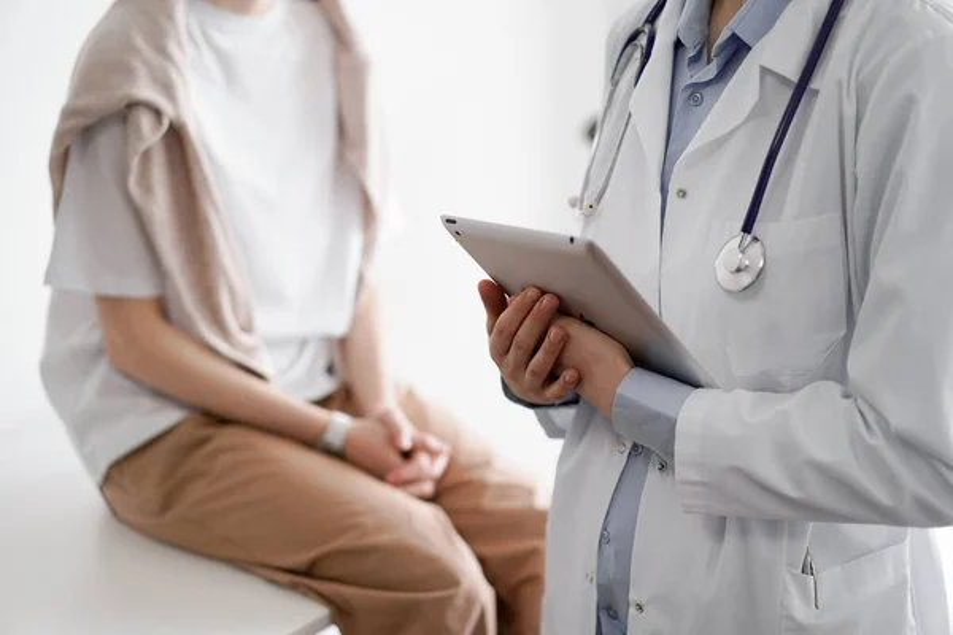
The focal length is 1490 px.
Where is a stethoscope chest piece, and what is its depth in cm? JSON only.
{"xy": [740, 262], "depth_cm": 117.0}
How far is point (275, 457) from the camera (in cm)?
177.3
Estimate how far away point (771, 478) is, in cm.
114.8
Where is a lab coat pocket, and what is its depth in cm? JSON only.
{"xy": [790, 305], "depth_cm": 117.0}
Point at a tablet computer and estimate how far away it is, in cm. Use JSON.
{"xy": [577, 289], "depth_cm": 119.4}
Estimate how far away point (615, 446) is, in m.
1.317
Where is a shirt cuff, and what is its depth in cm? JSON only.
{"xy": [650, 410], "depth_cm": 119.7}
